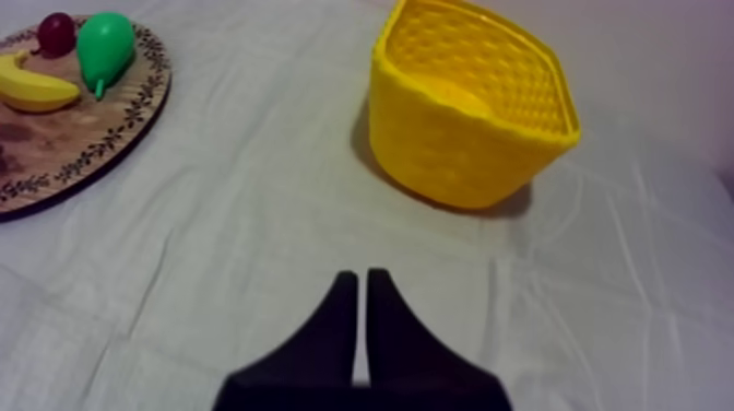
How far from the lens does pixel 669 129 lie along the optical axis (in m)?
0.620

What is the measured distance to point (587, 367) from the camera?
0.304m

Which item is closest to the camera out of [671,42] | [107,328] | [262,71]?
[107,328]

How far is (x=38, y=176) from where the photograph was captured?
25.7 centimetres

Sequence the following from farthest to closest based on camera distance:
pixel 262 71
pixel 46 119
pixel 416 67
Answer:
pixel 416 67 → pixel 262 71 → pixel 46 119

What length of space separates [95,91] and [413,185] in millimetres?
319

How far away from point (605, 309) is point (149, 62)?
1.658ft

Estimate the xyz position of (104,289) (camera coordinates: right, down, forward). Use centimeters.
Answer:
(-18.2, 5.4, 23.6)

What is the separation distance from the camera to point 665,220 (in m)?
0.472

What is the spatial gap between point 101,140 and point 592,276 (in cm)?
46.0

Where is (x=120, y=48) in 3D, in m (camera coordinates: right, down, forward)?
(-0.246, -0.151, 0.330)

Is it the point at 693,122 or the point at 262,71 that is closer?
the point at 262,71

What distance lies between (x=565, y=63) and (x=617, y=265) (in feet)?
1.158

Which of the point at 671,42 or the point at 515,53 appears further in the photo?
the point at 671,42

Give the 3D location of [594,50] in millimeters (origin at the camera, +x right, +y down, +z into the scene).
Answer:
(336, -243, 567)

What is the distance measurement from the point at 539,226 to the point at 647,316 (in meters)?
0.153

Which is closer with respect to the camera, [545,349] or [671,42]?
[545,349]

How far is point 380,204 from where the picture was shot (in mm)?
348

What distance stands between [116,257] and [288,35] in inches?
13.11

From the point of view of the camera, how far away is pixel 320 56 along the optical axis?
458 millimetres

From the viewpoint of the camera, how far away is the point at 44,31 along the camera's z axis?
0.324m

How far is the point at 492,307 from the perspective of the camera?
1.038 feet

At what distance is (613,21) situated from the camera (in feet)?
1.730
